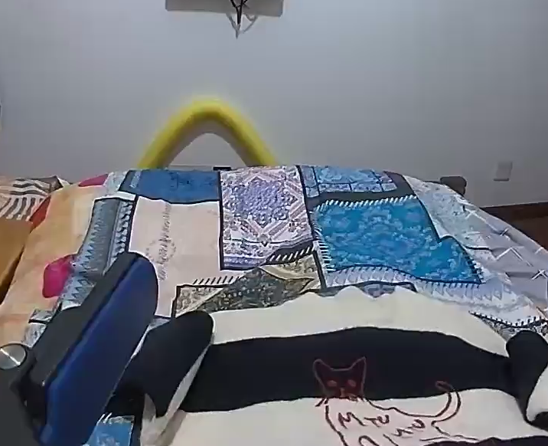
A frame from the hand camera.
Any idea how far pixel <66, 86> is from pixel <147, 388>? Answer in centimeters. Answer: A straight line from pixel <66, 86> to pixel <147, 388> would be 146.5 centimeters long.
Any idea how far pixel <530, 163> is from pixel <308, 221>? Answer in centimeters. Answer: A straight line from pixel <530, 163> to pixel <308, 221> would be 153.7 centimeters long.
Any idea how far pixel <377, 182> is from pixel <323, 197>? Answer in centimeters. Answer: A straight line from pixel <377, 182> to pixel <323, 197> would be 12.5 centimeters long.
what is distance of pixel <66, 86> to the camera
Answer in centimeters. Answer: Relative to the camera, pixel <66, 86> sits at a depth of 155.2 centimeters.
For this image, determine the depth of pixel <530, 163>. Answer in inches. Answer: Pixel <530, 163> is at a depth of 75.4 inches.
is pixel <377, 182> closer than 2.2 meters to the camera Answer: Yep.
